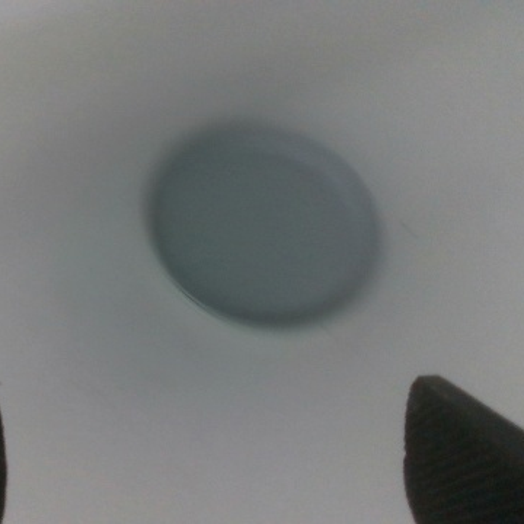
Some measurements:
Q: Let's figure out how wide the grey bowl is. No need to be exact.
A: 19cm
